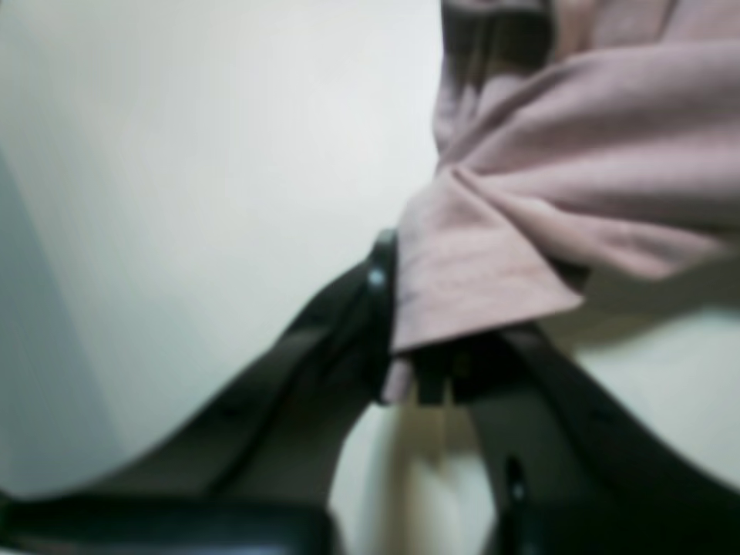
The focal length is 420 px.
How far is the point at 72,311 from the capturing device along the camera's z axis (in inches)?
8.09

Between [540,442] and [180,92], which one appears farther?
[180,92]

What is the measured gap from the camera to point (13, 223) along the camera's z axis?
0.774 feet

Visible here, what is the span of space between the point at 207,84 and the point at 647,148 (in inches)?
6.66

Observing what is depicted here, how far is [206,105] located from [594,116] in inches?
6.02

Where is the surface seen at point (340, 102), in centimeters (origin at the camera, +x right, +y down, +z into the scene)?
(-1.0, -6.3, 15.3)

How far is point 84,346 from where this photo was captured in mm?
199

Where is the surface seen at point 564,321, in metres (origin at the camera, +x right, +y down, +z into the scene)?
(0.053, 0.012, 0.109)

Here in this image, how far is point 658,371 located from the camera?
9.9cm

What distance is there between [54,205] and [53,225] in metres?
0.010

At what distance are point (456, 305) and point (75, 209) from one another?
0.671 feet

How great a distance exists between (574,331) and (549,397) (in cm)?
5.2

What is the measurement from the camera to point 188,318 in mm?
173

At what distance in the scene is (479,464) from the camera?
0.383 feet

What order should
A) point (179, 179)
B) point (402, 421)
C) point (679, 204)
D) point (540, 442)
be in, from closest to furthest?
point (540, 442)
point (679, 204)
point (402, 421)
point (179, 179)

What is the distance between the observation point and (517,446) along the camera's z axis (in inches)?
2.92

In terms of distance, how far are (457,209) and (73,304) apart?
190 mm

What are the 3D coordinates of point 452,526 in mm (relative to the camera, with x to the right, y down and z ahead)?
(24, 72, 119)

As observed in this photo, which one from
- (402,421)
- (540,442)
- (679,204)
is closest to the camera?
(540,442)

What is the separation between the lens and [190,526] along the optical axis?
0.041 m

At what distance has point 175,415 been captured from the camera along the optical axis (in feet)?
0.559

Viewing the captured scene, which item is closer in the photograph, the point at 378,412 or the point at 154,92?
the point at 378,412

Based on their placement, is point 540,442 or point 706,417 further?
point 706,417
